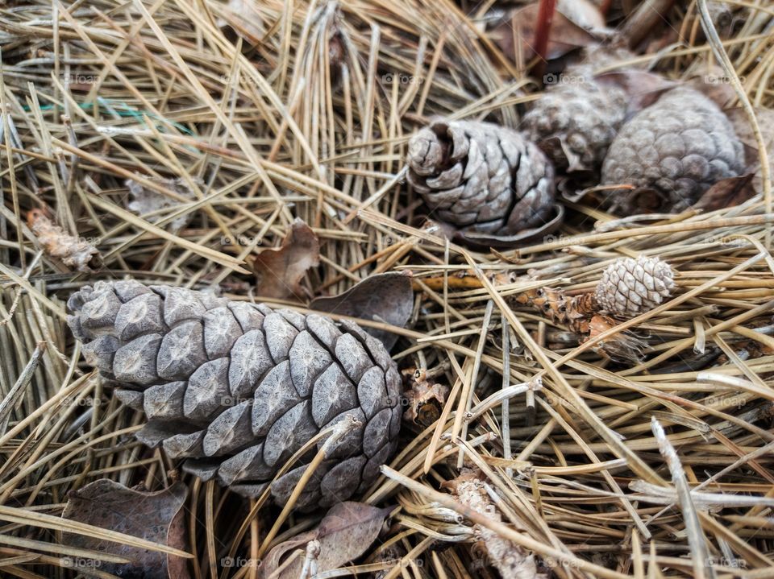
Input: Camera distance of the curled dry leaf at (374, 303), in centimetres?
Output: About 19 centimetres.
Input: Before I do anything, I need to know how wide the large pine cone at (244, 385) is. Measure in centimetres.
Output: About 4 centimetres.
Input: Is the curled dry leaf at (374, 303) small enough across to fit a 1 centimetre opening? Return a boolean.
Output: False
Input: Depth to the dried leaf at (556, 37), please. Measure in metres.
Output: About 0.24 metres.
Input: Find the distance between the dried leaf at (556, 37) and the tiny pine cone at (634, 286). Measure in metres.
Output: About 0.12 metres.
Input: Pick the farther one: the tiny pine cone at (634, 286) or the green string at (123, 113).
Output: The green string.
